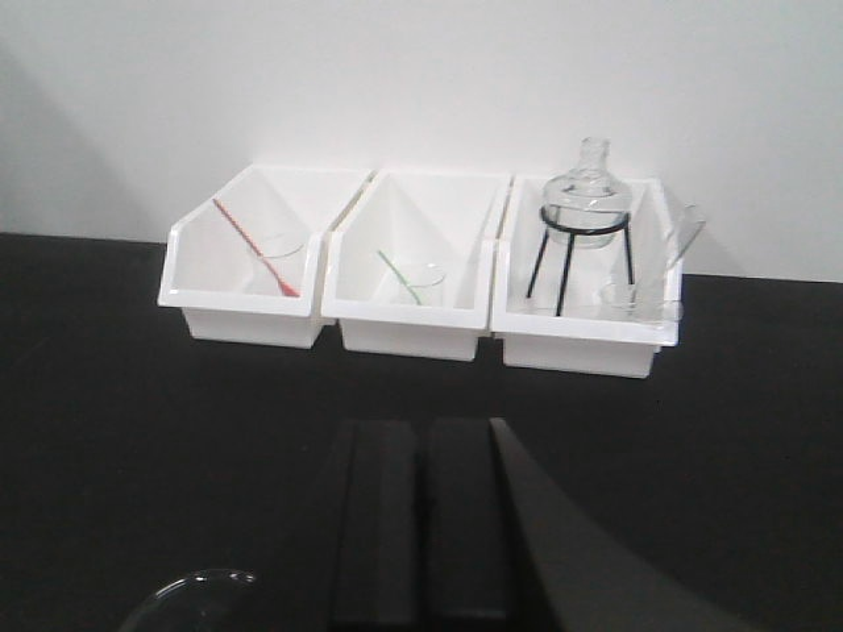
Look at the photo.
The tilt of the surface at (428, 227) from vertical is 11 deg.
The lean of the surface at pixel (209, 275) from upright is 10 deg.
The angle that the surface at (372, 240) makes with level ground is 84 deg.
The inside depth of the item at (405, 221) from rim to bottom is 10.4 cm.
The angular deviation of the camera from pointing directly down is 58 deg.
